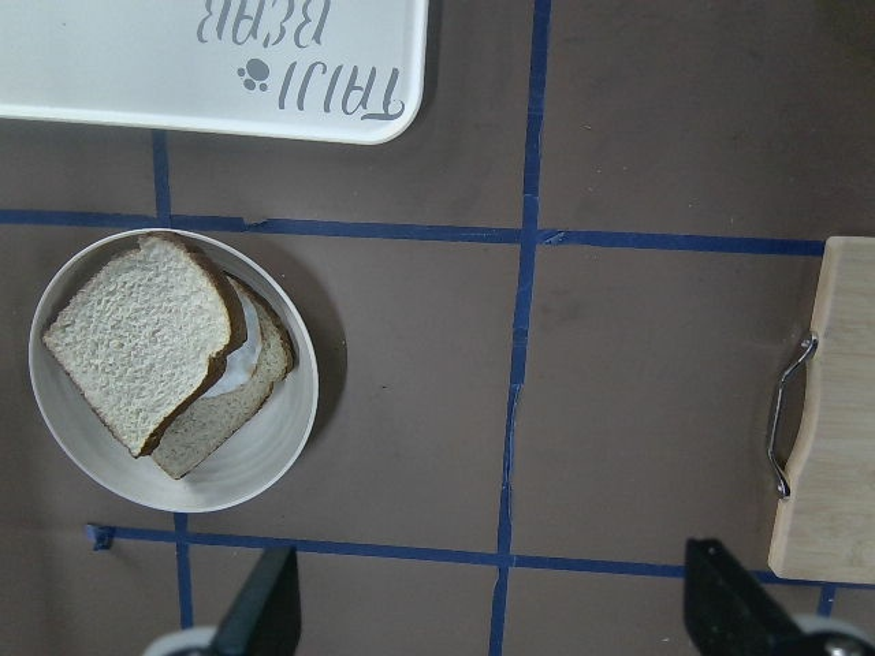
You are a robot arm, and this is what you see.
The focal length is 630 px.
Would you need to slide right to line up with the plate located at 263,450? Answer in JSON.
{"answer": false}

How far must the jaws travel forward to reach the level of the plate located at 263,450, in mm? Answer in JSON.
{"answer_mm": 289}

